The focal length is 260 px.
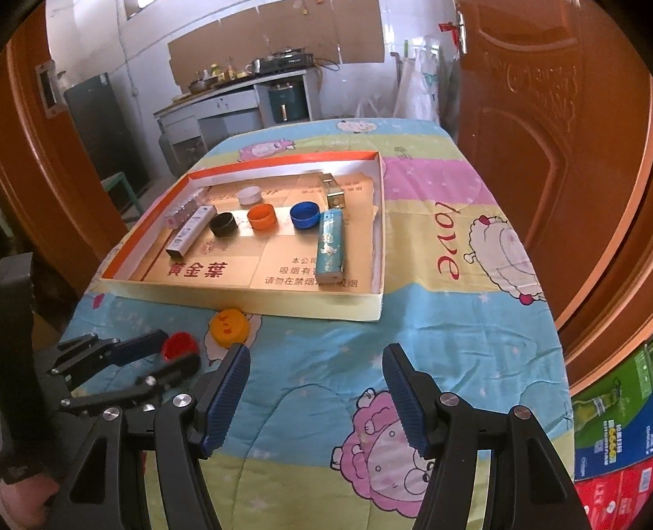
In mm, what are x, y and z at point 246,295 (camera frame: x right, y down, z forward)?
(-57, 22, 180)

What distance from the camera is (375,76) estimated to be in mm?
1581

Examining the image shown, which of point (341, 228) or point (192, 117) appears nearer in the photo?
point (341, 228)

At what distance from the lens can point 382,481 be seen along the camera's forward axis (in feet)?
0.348

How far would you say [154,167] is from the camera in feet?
7.564

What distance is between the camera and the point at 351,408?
14.0 centimetres

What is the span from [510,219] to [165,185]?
2727 millimetres

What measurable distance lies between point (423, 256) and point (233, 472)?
0.221 meters

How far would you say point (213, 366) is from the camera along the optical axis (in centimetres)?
16.8

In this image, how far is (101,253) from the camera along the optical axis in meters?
0.291

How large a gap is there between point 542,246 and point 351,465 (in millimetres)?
609

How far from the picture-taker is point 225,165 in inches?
13.79

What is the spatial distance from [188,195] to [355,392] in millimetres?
376

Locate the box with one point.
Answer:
[378,244]

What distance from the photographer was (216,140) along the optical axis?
1773mm

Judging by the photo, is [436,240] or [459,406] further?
[436,240]

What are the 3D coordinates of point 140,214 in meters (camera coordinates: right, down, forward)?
(-1.224, -0.353, 1.389)

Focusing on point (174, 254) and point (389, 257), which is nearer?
point (389, 257)
